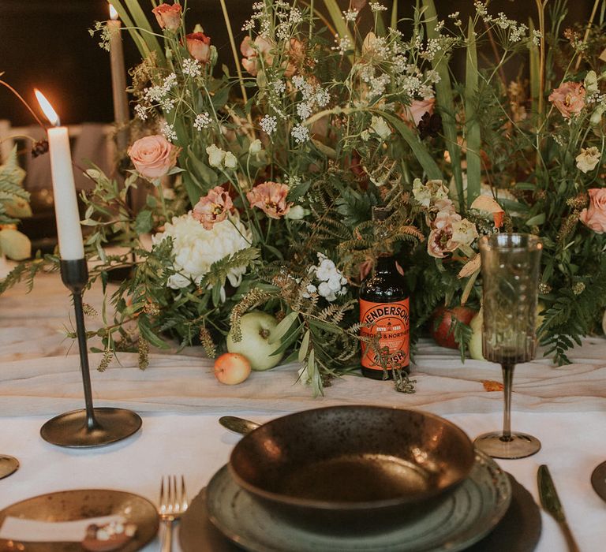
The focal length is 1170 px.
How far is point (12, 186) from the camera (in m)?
1.689
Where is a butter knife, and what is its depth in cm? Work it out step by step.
Position in the image: (554, 505)
Edges: (539, 466), (574, 551)
Span in the image = √((574 - 539)² + (551 - 466)²) = 92 px
Actual span ≈ 8.2 cm
Distance from the camera = focal length · actual span / span in the image = 1170 · 8.2 / 92 = 104.3 cm
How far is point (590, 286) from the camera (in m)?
1.459
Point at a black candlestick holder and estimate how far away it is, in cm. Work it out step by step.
Position in the image: (89, 416)
Edges: (73, 260), (92, 446)
Span in the image = √((92 - 73)² + (446 - 260)²) = 187 px
Actual span ≈ 19.8 cm
Distance from the camera = focal length · actual span / span in the image = 1170 · 19.8 / 187 = 123.9 cm
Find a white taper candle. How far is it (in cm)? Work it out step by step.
Position in the image: (64, 188)
Edges: (39, 91), (73, 259)
Span in the image = √((73 - 39)² + (259 - 91)²) = 171 px
Actual span ≈ 17.3 cm
Distance from the camera = focal length · actual span / span in the image = 1170 · 17.3 / 171 = 118.4 cm
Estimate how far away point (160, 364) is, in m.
1.466
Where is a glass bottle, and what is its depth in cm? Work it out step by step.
Position in the image: (385, 310)
Edges: (382, 207), (388, 378)
Span in the image = √((388 - 382)² + (378 - 207)²) = 171 px
Actual span ≈ 20.0 cm
Distance from the camera = focal length · actual span / span in the image = 1170 · 20.0 / 171 = 136.8 cm
